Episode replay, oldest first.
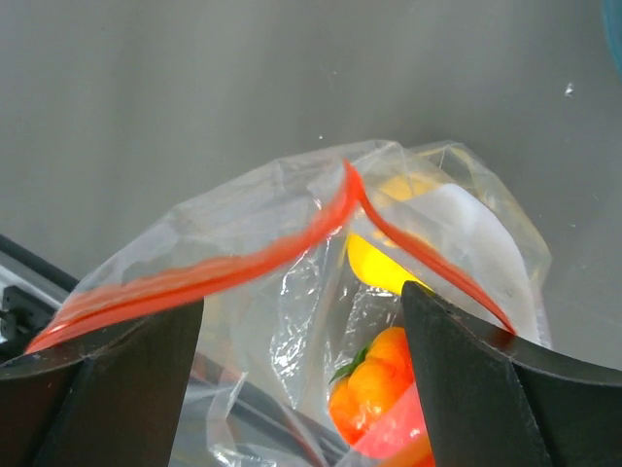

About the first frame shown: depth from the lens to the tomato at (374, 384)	245 mm.
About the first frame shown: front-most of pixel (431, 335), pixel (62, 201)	Pixel (431, 335).
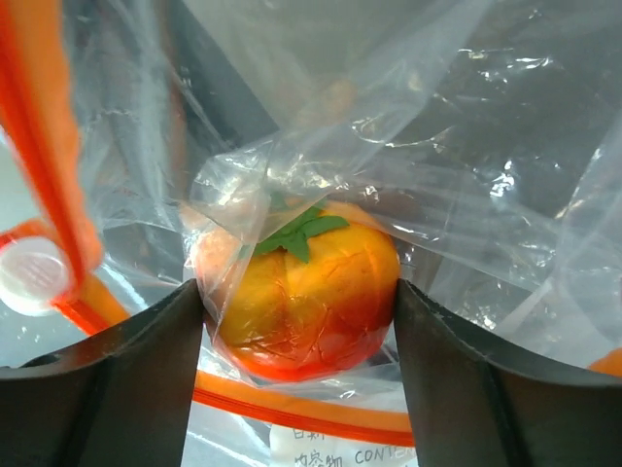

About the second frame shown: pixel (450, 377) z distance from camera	91 mm.
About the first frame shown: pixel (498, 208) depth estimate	245 mm.
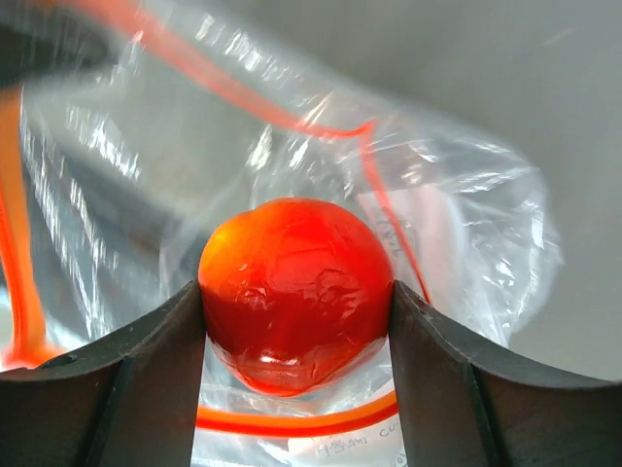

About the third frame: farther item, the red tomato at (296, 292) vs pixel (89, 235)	Pixel (89, 235).
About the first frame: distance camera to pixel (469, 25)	232 mm.
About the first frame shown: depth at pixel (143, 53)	319 mm.
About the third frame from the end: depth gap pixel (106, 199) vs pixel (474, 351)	279 mm.
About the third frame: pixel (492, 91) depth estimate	193 mm.
